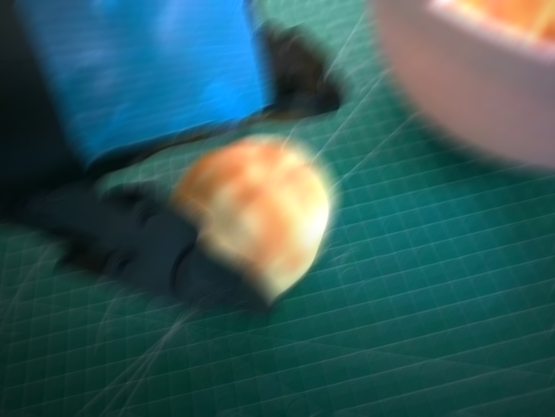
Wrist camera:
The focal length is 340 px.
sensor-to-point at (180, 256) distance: 8.8 centimetres
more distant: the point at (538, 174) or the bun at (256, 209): the point at (538, 174)
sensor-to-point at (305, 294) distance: 16.1 centimetres
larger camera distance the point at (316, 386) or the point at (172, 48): the point at (316, 386)
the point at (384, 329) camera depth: 15.1 centimetres
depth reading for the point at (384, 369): 14.4 centimetres
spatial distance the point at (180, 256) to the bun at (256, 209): 4.9 centimetres
